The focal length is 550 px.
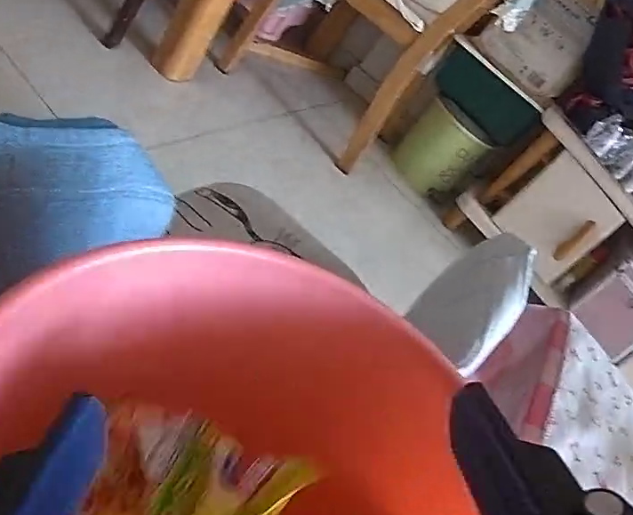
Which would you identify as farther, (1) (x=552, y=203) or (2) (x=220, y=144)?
(1) (x=552, y=203)

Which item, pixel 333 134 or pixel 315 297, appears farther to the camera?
pixel 333 134

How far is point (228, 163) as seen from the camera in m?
1.140

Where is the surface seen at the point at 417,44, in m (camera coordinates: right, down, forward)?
(0.234, -0.479, 1.159)

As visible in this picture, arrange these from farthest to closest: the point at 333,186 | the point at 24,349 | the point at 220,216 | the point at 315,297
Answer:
the point at 333,186, the point at 220,216, the point at 315,297, the point at 24,349

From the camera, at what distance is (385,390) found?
217mm

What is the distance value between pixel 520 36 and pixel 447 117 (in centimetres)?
31.7

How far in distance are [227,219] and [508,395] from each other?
34.4 centimetres

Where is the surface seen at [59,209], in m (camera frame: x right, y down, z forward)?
(-0.121, -0.023, 0.237)

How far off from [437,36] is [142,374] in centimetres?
113.1

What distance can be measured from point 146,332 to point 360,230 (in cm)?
108.6

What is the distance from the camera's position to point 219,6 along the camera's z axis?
110.0 cm

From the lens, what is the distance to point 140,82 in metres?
1.140

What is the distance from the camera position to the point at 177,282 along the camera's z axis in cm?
18.5

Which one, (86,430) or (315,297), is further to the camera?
(315,297)

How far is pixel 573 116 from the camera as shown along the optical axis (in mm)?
1277

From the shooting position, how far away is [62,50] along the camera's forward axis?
1058mm

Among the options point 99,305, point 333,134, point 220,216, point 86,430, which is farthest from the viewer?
point 333,134

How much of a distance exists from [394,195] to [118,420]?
1.325 meters

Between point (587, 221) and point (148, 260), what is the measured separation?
4.445 ft

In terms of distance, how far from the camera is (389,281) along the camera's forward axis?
1.203 metres

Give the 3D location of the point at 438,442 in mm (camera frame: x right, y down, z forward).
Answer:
(50, 75, 209)

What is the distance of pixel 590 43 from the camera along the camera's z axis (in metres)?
1.243
